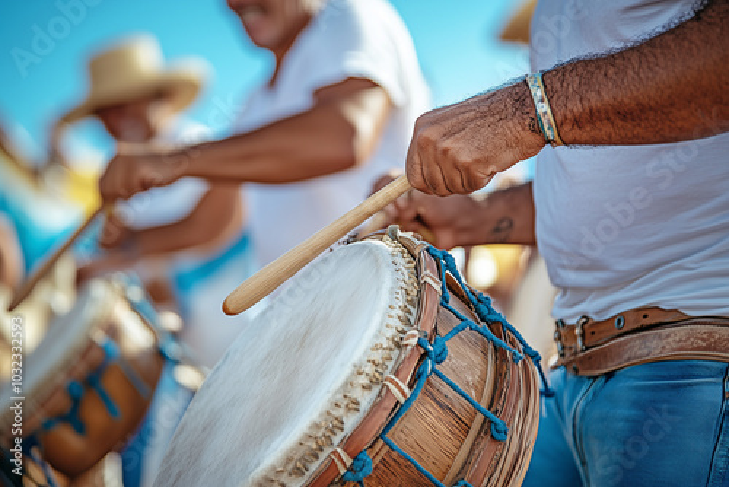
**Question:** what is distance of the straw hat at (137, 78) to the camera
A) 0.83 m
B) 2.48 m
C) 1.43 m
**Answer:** B

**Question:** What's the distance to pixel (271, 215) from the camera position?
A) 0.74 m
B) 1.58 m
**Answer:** B

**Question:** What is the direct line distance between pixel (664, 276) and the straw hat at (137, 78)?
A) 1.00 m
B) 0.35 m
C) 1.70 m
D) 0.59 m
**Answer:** C

